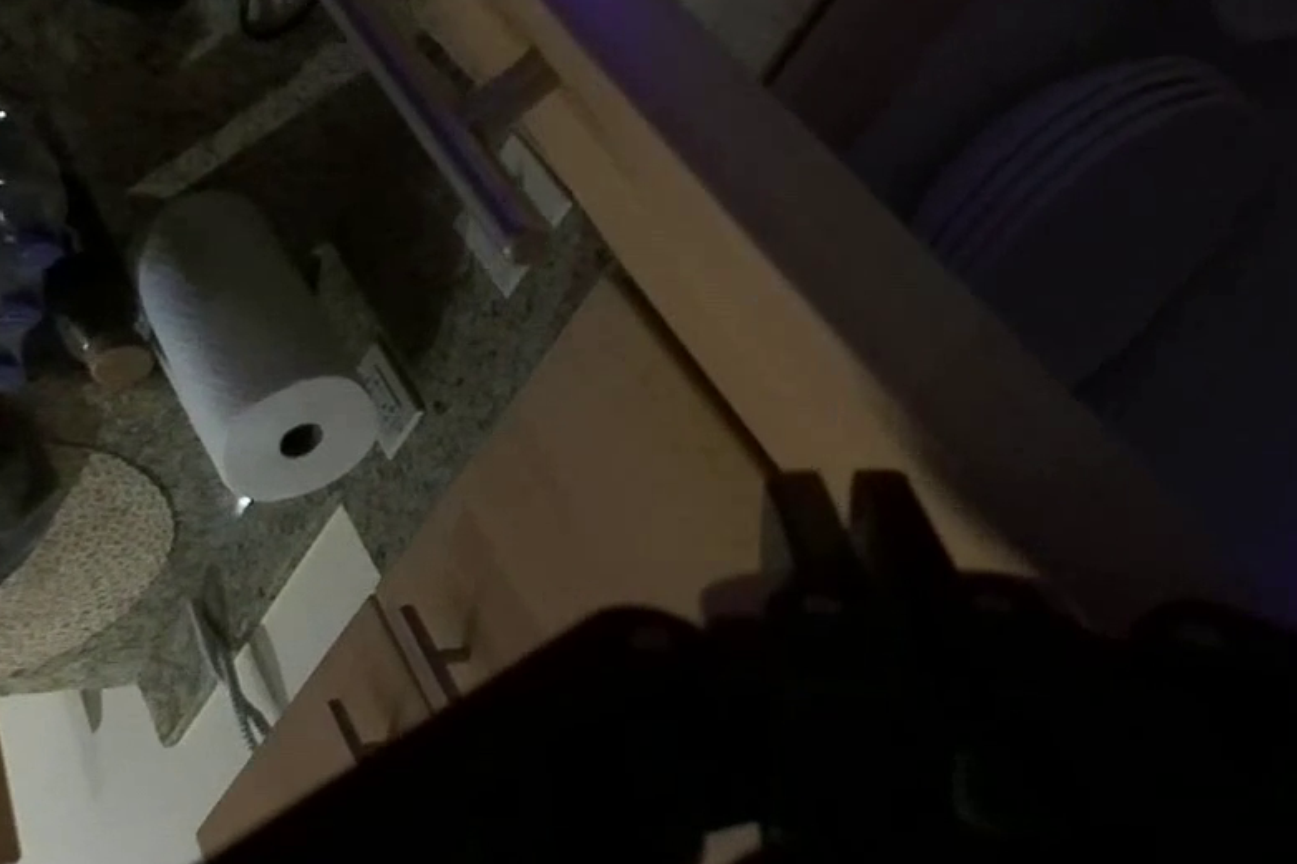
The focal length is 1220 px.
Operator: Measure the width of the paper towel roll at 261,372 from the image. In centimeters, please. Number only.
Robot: 15
